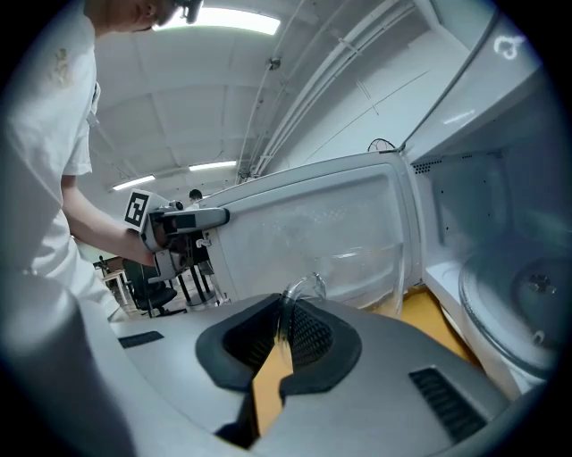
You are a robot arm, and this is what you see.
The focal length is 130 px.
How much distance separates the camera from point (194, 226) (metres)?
0.174 m
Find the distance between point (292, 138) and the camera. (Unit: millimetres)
3019 mm
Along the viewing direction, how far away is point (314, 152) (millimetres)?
2500 mm
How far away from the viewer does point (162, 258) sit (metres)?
0.173 m
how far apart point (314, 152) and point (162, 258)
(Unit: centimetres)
291.1 cm
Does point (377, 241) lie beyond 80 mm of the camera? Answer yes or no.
yes
